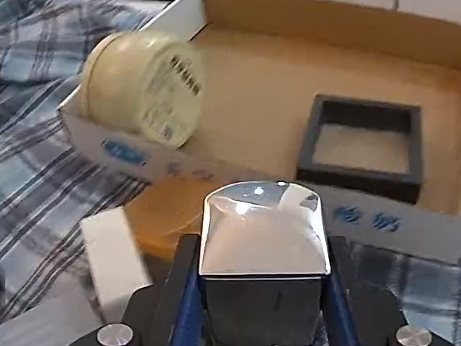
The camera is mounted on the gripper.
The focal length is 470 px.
Q1. Would you say the cream round jar or the white block is farther from the camera?
A1. cream round jar

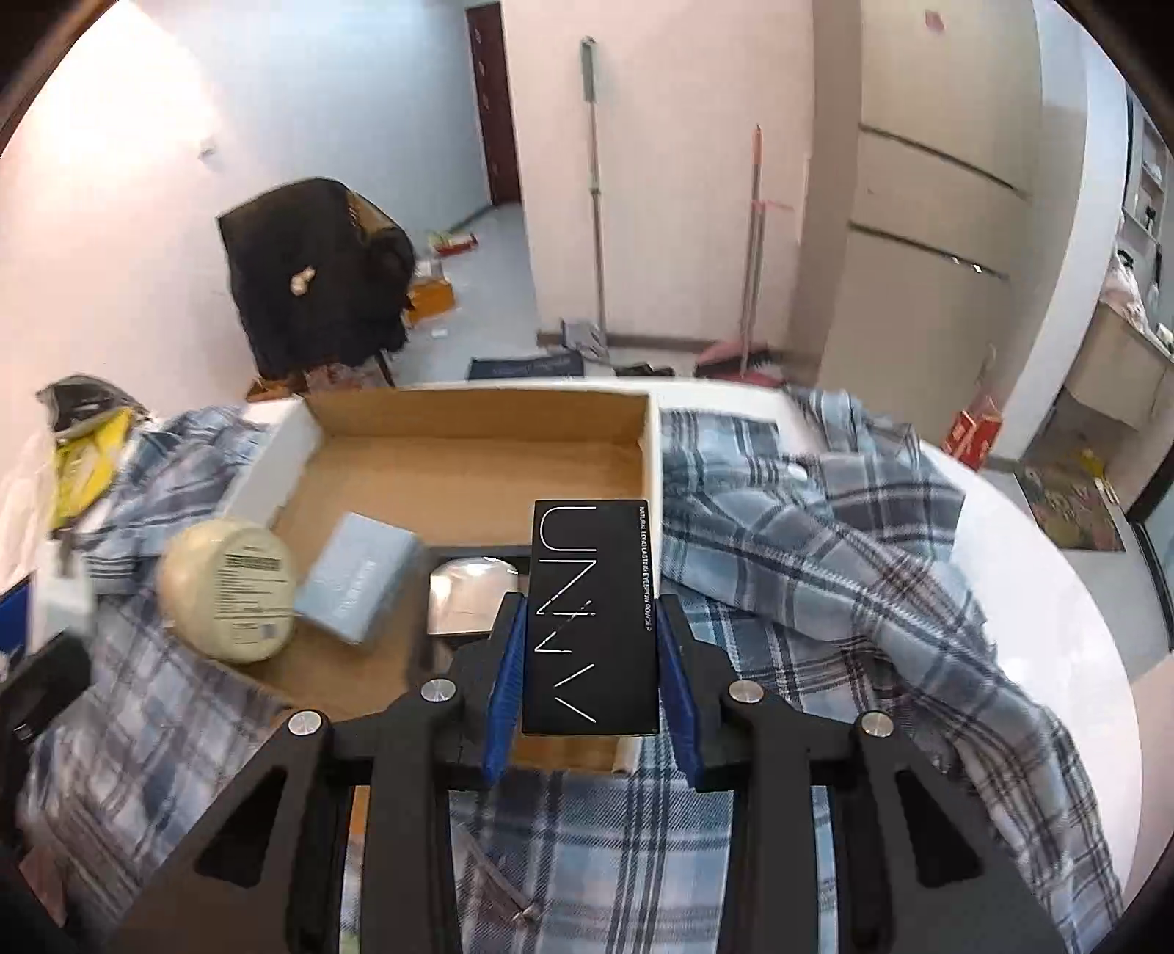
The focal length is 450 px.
Q2. Would you say the round cream jar or the black UNNY box located at 593,617 is farther from the camera?
A2. round cream jar

